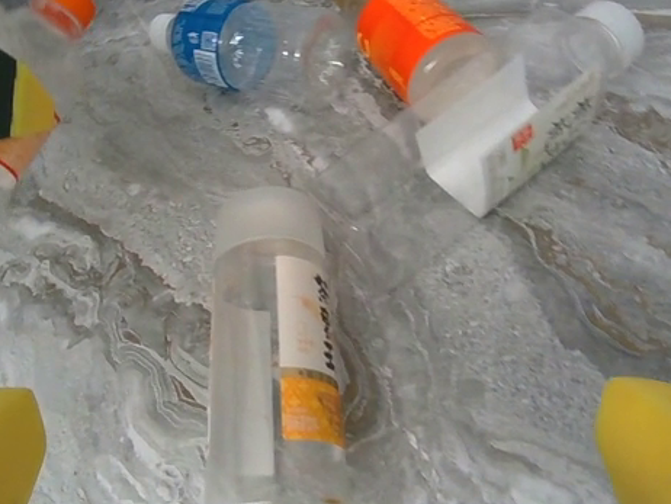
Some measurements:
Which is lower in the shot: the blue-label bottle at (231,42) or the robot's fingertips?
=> The robot's fingertips.
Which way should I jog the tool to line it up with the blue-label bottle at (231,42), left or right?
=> Left.
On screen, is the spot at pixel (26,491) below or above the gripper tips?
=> Below.
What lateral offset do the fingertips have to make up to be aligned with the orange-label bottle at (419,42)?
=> Right: 2.3 inches.
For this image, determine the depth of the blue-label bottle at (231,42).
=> 14.8 inches.
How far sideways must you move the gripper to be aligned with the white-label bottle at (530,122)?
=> Right: 4.1 inches.
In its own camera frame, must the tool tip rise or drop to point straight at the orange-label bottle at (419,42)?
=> Up.
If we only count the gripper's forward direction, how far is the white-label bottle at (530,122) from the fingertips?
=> 7.4 inches.
